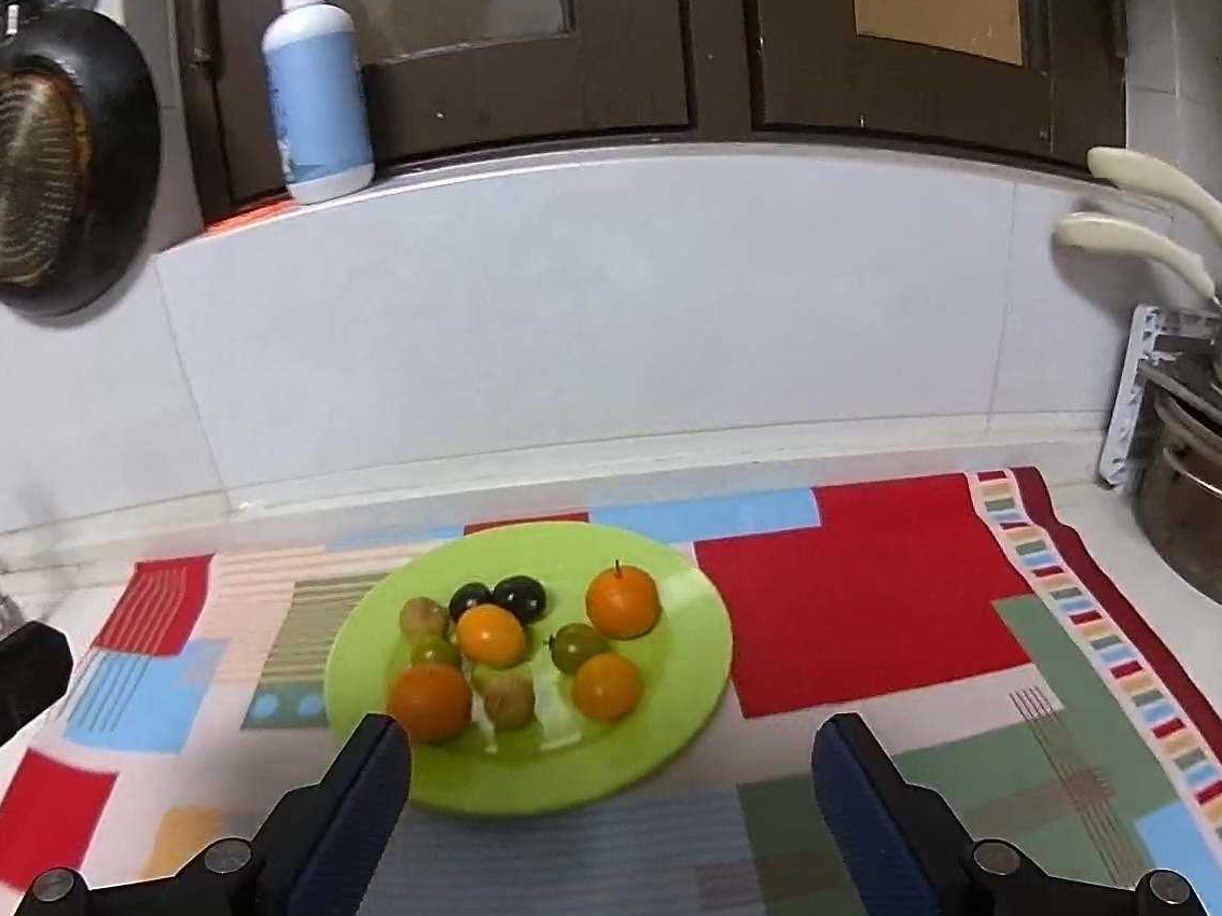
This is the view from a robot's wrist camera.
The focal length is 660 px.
Query: Looking at the gripper camera image, is the orange at [610, 685] narrower than 6 cm?
Result: Yes
Query: Along the camera's axes, how far is it from the orange at [610, 685] to the green plate at [556, 764] in each of left/right, up/down and forward/back? Use cm.
Result: Left: 2.4 cm / down: 3.3 cm / back: 1.6 cm
